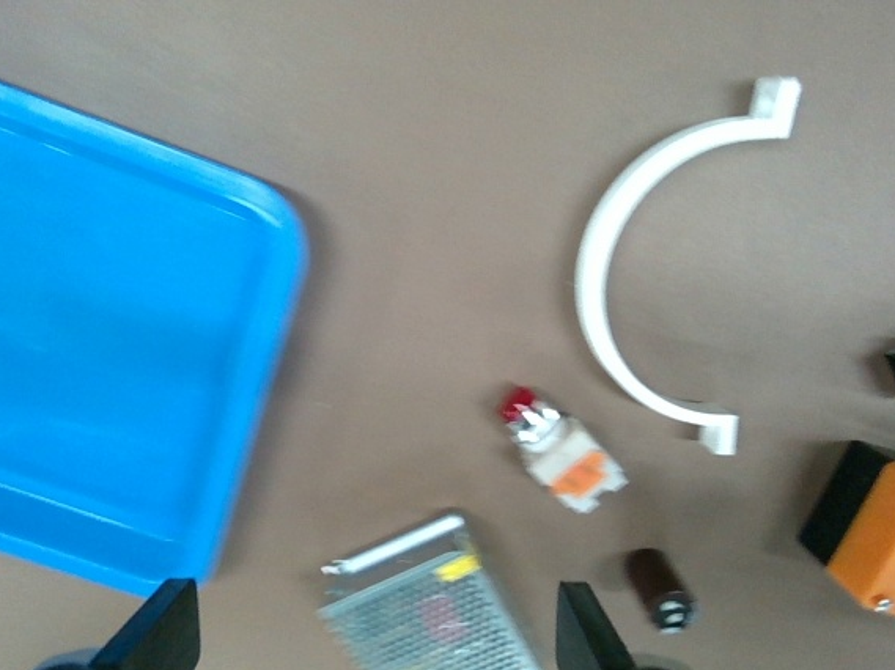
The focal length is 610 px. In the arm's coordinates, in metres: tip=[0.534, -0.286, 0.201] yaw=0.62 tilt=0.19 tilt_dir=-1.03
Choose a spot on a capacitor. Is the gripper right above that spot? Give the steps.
Capacitor: pixel (670, 606)
Where the gripper would land: (402, 390)
Gap right in the image ≈ 0.155 m
Gap up in the image ≈ -0.123 m
Image right, in the arm's axes = (cos(yaw), sin(yaw)) = (cos(0.62), sin(0.62)) = (0.814, 0.581)
Image up, in the arm's axes = (-sin(yaw), cos(yaw)) = (-0.581, 0.814)
Move = gap right * image right + gap up * image up = 0.155 * (0.814, 0.581) + (-0.123) * (-0.581, 0.814) = (0.198, -0.010) m
Target = tip + move = (0.534, -0.286) + (0.198, -0.010) = (0.732, -0.296) m
Length of the move = sqrt(0.198^2 + (-0.010)^2) = 0.198 m
Lined up (within 0.02 m)? 0.198 >= 0.02, so no
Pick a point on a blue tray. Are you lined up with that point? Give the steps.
Blue tray: pixel (104, 276)
Where the gripper would land: (402, 390)
Gap right in the image ≈ -0.168 m
Gap up in the image ≈ 0.072 m
Image right, in the arm's axes = (cos(yaw), sin(yaw)) = (cos(0.62), sin(0.62)) = (0.814, 0.581)
Image up, in the arm's axes = (-sin(yaw), cos(yaw)) = (-0.581, 0.814)
Move = gap right * image right + gap up * image up = -0.168 * (0.814, 0.581) + 0.072 * (-0.581, 0.814) = (-0.179, -0.039) m
Target = tip + move = (0.534, -0.286) + (-0.179, -0.039) = (0.355, -0.325) m
Length of the move = sqrt((-0.179)^2 + (-0.039)^2) = 0.183 m
Lined up (within 0.02 m)? 0.183 >= 0.02, so no
